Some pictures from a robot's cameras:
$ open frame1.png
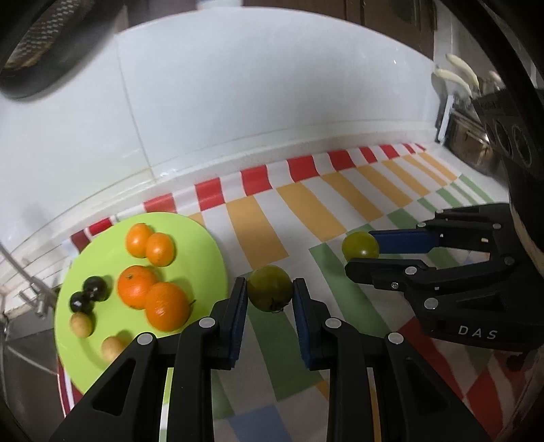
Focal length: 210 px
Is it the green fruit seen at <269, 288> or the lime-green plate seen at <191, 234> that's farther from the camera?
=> Comparing the lime-green plate seen at <191, 234> and the green fruit seen at <269, 288>, the more distant object is the lime-green plate.
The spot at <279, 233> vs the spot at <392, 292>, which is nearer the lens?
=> Looking at the spot at <279, 233> and the spot at <392, 292>, what sits nearer the lens is the spot at <392, 292>.
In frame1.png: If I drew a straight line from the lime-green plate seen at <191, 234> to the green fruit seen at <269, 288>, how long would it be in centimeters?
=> Between the lime-green plate seen at <191, 234> and the green fruit seen at <269, 288>, the distance is 12.2cm.
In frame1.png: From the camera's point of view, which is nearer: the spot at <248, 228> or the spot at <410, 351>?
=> Between the spot at <248, 228> and the spot at <410, 351>, the one that comes first in depth is the spot at <410, 351>.
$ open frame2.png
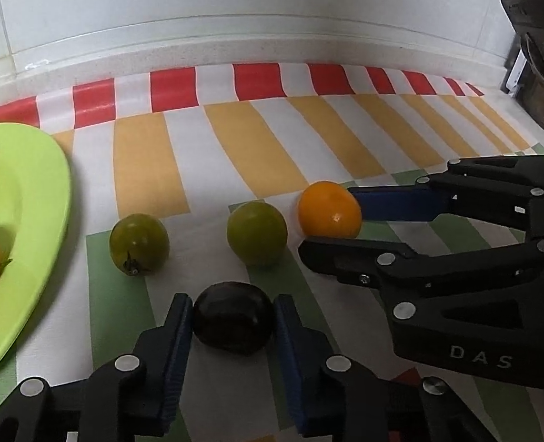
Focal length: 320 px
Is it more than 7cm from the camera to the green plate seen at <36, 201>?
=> Yes.
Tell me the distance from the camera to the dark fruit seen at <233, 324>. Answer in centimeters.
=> From where the picture was taken, the dark fruit seen at <233, 324> is about 10.8cm away.
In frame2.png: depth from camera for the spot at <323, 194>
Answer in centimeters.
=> The range from the camera to the spot at <323, 194> is 15.2cm.
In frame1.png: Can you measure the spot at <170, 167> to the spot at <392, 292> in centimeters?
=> The distance of the spot at <170, 167> from the spot at <392, 292> is about 28.8cm.
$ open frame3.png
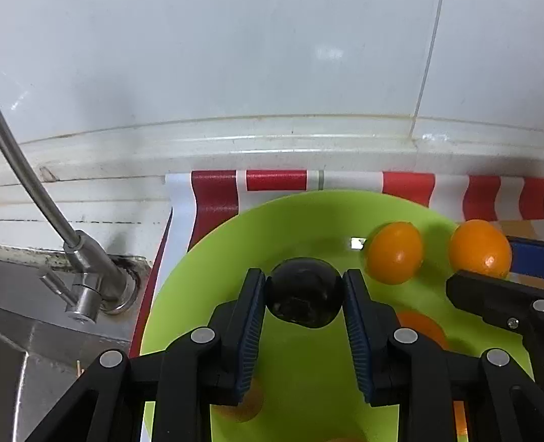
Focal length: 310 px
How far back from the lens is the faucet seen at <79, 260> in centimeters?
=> In this image, the depth of the faucet seen at <79, 260> is roughly 16.2cm.
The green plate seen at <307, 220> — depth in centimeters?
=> The picture puts the green plate seen at <307, 220> at a depth of 19.5cm.
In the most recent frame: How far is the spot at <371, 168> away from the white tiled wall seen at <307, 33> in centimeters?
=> The distance of the spot at <371, 168> from the white tiled wall seen at <307, 33> is about 10.2cm.
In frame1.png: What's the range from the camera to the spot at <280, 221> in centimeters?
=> The distance from the camera to the spot at <280, 221> is 23.3cm.
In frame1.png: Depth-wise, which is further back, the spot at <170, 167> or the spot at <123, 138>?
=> Looking at the spot at <170, 167> and the spot at <123, 138>, the one further back is the spot at <170, 167>.
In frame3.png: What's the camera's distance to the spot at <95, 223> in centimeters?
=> The spot at <95, 223> appears at a camera distance of 22.9cm.
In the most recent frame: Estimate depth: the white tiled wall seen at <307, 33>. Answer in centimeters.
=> The white tiled wall seen at <307, 33> sits 15.2cm from the camera.
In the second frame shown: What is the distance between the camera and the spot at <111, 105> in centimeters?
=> The estimated depth of the spot at <111, 105> from the camera is 21.5cm.
